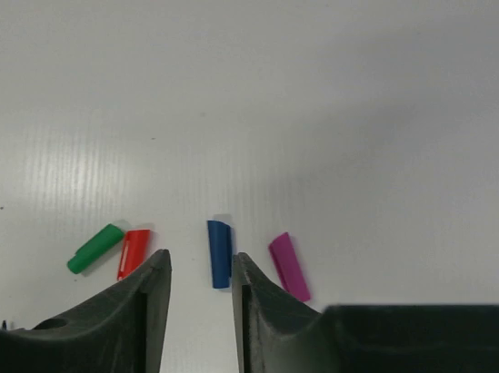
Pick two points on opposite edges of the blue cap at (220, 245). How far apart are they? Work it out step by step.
Physical span ≈ 4.0 cm
Edges: (218, 221), (224, 287)
Span in pixels = √((224 - 218)² + (287 - 221)²) = 66 px
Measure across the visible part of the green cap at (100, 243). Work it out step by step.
Physical span ≈ 4.1 cm
Edges: (69, 269), (118, 229)
Span in pixels = √((118 - 69)² + (269 - 229)²) = 63 px
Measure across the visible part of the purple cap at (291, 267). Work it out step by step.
Physical span ≈ 1.4 cm
Edges: (278, 273), (299, 265)
Span in pixels = √((299 - 278)² + (273 - 265)²) = 22 px
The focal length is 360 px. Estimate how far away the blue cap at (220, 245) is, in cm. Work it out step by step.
Distance = focal length × physical span / span in pixels = 360 × 4.0 / 66 = 21.8 cm
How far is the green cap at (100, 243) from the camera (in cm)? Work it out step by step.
Distance = focal length × physical span / span in pixels = 360 × 4.1 / 63 = 23.4 cm
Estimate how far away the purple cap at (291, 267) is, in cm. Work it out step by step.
Distance = focal length × physical span / span in pixels = 360 × 1.4 / 22 = 22.9 cm
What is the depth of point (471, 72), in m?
0.219
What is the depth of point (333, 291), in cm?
21.2
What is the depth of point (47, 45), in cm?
26.4
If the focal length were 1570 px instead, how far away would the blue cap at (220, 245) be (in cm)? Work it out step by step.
Distance = focal length × physical span / span in pixels = 1570 × 4.0 / 66 = 95.2 cm
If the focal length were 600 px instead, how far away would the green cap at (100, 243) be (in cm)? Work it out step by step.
Distance = focal length × physical span / span in pixels = 600 × 4.1 / 63 = 39.0 cm
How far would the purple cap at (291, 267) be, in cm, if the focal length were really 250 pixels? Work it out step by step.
Distance = focal length × physical span / span in pixels = 250 × 1.4 / 22 = 15.9 cm
